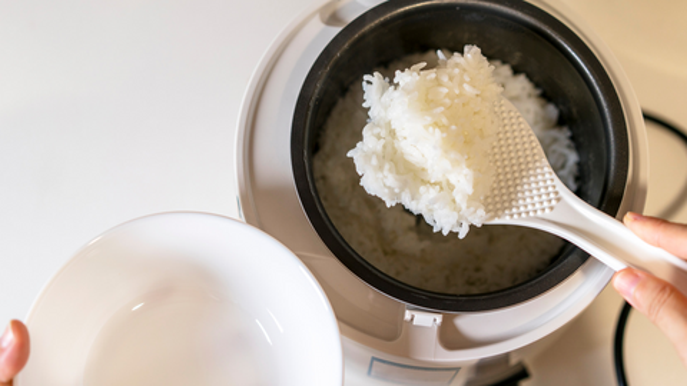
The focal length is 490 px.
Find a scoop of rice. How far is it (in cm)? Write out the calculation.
Position in the image: (432, 139)
Endpoints: (425, 220), (440, 52)
Apparent size = √((440 − 425)² + (220 − 52)²) = 169 px
Actual size ≈ 8.7 cm
Depth = focal length × actual size / apparent size = 490 × 8.7 / 169 = 25.2 cm
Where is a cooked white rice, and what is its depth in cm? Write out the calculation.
Position in the image: (417, 238)
Endpoints: (317, 183), (563, 243)
Apparent size = √((563 − 317)² + (243 − 183)²) = 253 px
Actual size ≈ 16.0 cm
Depth = focal length × actual size / apparent size = 490 × 16.0 / 253 = 31.0 cm
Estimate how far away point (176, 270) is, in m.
0.240
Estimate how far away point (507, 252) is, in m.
0.314
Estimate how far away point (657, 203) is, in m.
0.352
